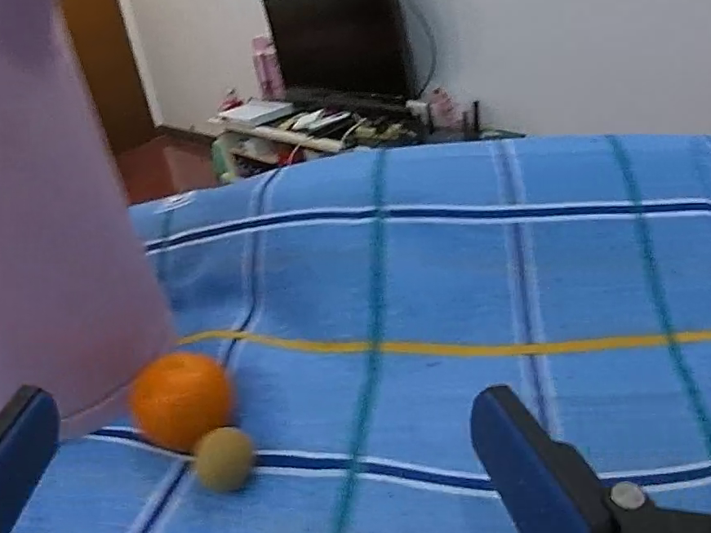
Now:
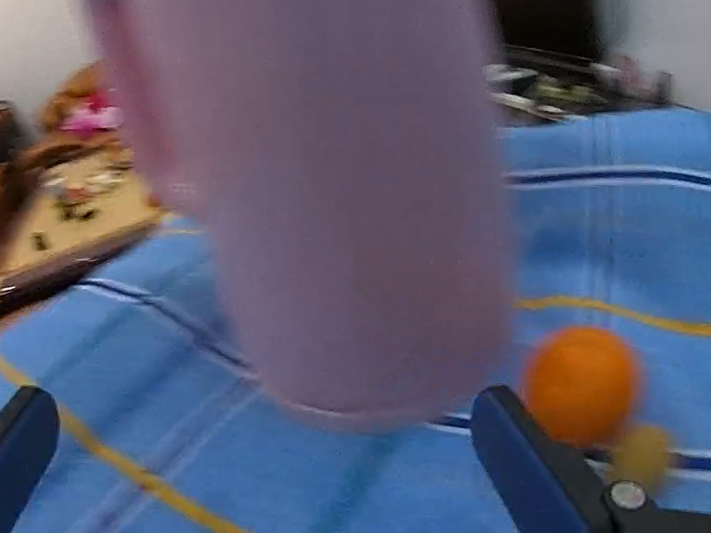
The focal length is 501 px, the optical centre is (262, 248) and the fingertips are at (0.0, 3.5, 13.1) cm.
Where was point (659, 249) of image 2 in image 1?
[300, 280]
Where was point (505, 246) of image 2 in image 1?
[148, 295]
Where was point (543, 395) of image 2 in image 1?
[138, 409]
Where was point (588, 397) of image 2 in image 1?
[173, 409]
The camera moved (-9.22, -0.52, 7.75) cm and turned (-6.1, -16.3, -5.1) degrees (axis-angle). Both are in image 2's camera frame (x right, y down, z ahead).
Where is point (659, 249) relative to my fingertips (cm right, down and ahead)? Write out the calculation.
In image 1: (300, 280)
Lens distortion: too large to triangulate
Estimated depth ≈ 18.6 cm
Right of the camera ≈ 19.2 cm
Down from the camera ≈ 0.0 cm
From the fingertips = (right, down, depth) - fingertips = (19.2, 0.0, 18.6) - (0.0, 3.5, 13.1) = (19.2, -3.5, 5.5) cm
If I closed now, would that point be between the fingertips? no
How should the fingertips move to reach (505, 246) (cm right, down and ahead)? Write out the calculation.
In image 1: (148, 295)
Lens distortion: too large to triangulate
Estimated depth ≈ 17.3 cm
Right of the camera ≈ 9.2 cm
Down from the camera ≈ -0.1 cm
From the fingertips = (right, down, depth) - fingertips = (9.2, -0.1, 17.3) - (0.0, 3.5, 13.1) = (9.2, -3.6, 4.2) cm
If I closed now, would that point be between the fingertips? no
